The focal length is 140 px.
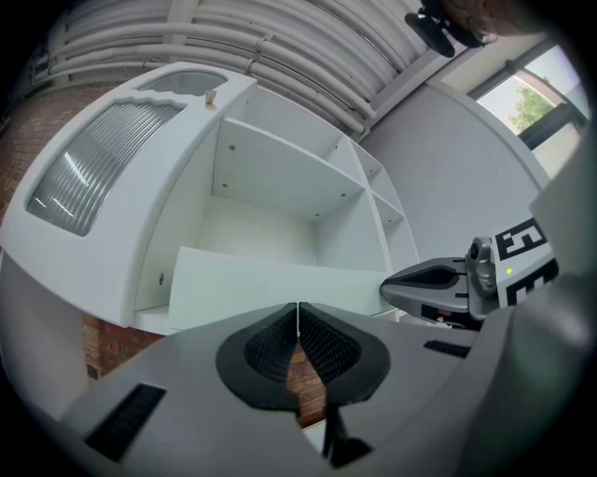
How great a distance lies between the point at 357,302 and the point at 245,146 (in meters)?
0.332

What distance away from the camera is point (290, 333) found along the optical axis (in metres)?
0.093

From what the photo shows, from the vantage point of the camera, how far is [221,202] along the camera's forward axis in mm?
387

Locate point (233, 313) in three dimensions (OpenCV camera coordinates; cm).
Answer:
(-5.1, 6.1, 9.7)

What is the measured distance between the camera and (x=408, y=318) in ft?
1.298

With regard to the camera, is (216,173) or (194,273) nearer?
(194,273)

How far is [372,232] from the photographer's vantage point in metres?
0.329

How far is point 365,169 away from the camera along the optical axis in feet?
2.104

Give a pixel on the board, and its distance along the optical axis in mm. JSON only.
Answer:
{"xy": [271, 279], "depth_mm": 117}

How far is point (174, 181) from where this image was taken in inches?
4.74

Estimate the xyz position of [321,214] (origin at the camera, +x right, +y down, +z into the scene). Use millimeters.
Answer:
(83, -78, 498)

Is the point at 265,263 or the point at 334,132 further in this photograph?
the point at 334,132

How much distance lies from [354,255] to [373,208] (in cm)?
13.8

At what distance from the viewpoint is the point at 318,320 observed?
0.259ft

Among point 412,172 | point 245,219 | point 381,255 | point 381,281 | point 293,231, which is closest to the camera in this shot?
point 381,281

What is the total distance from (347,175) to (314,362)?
376 millimetres

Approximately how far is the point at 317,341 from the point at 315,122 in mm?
640

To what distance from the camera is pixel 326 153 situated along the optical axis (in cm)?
58.3
